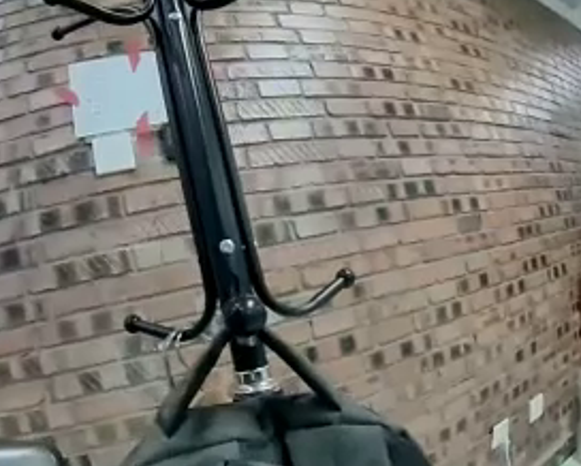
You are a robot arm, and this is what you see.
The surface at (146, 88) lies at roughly 0.678 m from the camera.
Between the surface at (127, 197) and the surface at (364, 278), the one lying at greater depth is the surface at (364, 278).
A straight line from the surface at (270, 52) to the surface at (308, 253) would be 0.526 m long.
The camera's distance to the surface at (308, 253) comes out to 0.739 m.
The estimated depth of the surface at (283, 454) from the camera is 0.178 m.
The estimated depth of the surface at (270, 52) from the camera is 0.814 m.
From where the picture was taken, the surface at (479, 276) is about 0.933 m away.
